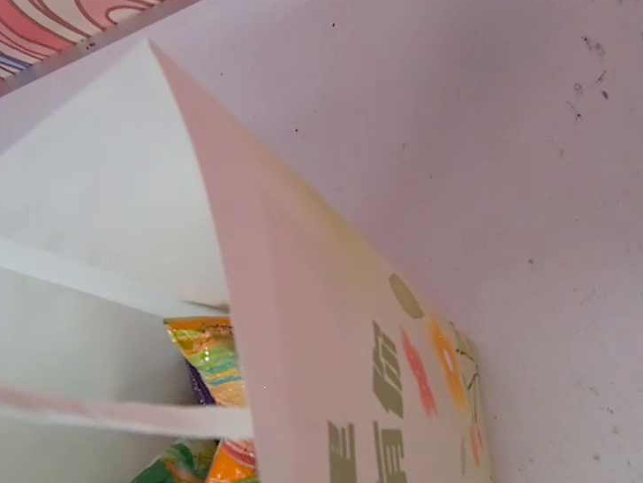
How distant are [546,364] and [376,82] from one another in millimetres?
208

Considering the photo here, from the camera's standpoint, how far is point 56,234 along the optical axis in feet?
0.54

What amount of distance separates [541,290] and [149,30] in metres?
0.39

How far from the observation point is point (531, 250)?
0.33 meters

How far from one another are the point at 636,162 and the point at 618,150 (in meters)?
0.01

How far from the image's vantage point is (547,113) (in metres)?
0.36

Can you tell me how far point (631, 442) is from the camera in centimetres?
28.0

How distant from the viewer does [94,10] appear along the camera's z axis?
1.874 ft

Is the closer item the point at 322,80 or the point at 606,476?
the point at 606,476

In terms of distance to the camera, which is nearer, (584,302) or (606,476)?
(606,476)

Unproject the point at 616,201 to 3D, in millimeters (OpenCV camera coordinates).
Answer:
(157, -18, 325)

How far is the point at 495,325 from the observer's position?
326mm

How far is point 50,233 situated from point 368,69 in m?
0.30

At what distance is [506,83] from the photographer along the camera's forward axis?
37.7 cm

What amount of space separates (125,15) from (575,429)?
504 millimetres

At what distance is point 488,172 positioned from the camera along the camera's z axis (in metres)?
0.36

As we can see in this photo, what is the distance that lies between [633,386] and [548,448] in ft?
0.16

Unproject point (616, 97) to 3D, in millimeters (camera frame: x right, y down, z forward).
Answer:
(163, -72, 345)

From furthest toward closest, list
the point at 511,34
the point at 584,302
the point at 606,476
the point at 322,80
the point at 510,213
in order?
the point at 322,80
the point at 511,34
the point at 510,213
the point at 584,302
the point at 606,476

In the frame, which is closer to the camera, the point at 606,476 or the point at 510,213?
the point at 606,476

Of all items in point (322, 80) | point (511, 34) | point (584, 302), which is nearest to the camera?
point (584, 302)

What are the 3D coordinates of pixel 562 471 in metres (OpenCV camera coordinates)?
(0.120, 0.108, 0.287)

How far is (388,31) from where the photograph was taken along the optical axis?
1.404 feet
